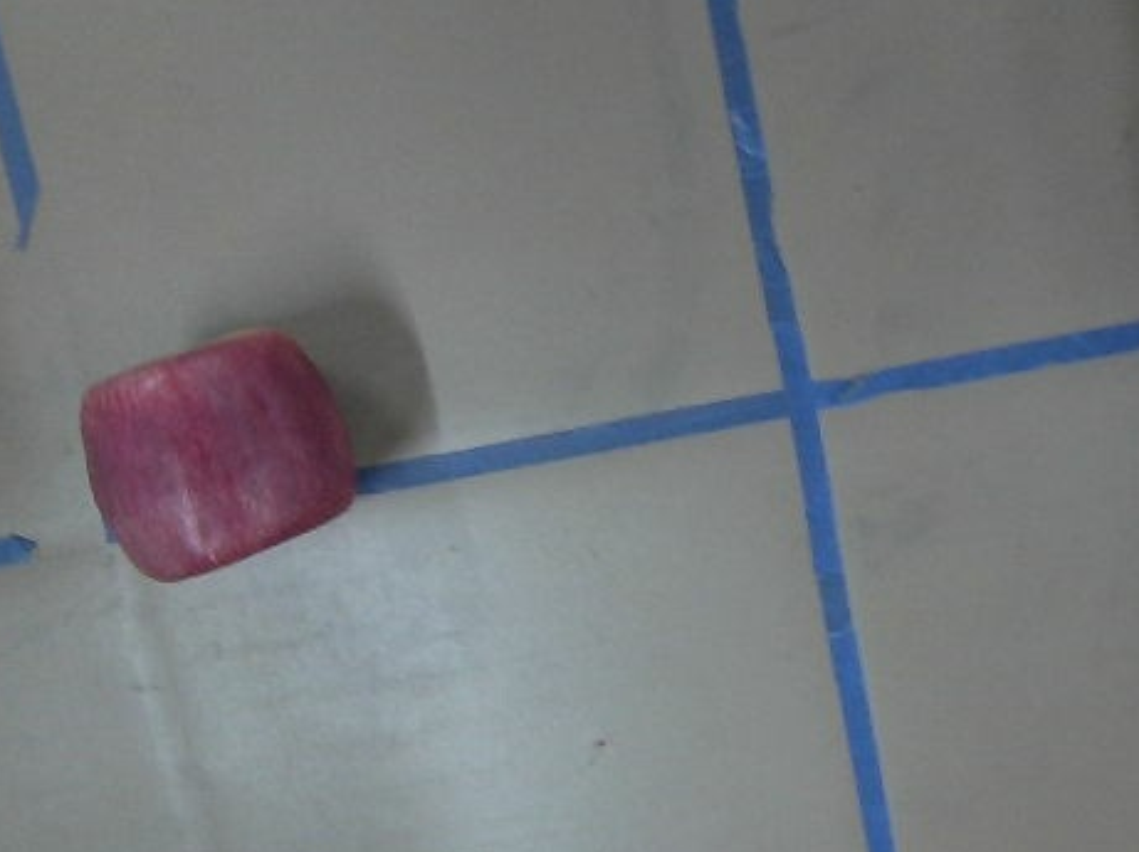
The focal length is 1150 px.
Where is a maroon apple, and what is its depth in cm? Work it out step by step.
Pixel: (218, 450)
Endpoints: (94, 495), (337, 413)
Size in the image = sqrt((337 - 94)^2 + (495 - 413)^2) = 256 px
Physical size: about 7.4 cm
Depth = focal length * physical size / size in the image = 1150 * 7.4 / 256 = 33.2 cm
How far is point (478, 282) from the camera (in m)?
0.386
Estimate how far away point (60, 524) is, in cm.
40.2
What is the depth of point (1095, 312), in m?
0.387
